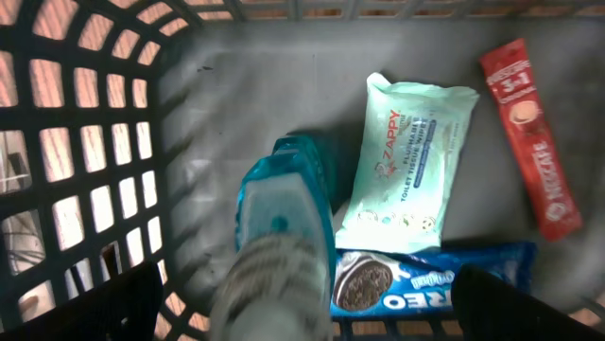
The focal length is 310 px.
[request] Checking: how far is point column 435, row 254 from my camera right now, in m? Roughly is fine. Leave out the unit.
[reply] 0.24
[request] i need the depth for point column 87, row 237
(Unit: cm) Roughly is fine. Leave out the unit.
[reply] 17
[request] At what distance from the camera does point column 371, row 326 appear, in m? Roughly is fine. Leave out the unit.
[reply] 0.24
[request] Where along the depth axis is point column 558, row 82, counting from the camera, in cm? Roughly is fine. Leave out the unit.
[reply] 23
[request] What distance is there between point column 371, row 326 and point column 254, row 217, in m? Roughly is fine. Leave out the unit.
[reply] 0.19
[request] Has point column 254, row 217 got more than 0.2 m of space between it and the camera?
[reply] No.
